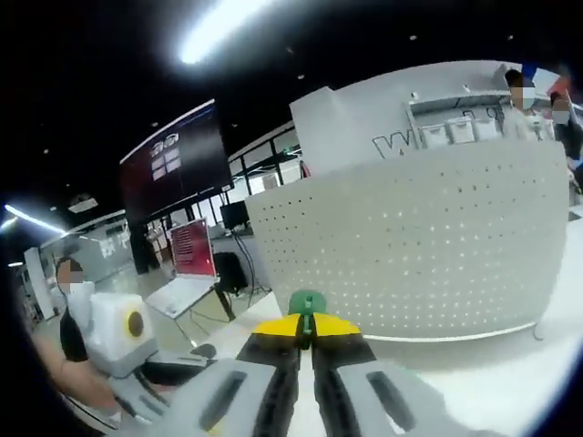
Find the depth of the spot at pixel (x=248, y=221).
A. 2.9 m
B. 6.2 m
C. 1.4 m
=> A
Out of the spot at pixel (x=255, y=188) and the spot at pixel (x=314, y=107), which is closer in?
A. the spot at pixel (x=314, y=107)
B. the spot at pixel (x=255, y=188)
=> A
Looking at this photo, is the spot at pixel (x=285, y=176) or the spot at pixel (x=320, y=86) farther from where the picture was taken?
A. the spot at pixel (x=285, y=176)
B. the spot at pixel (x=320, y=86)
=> A
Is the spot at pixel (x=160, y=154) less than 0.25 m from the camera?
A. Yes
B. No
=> B
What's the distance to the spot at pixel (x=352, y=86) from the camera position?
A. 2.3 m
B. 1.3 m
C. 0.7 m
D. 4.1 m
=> A
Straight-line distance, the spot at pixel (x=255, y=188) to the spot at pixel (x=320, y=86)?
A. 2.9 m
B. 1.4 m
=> A
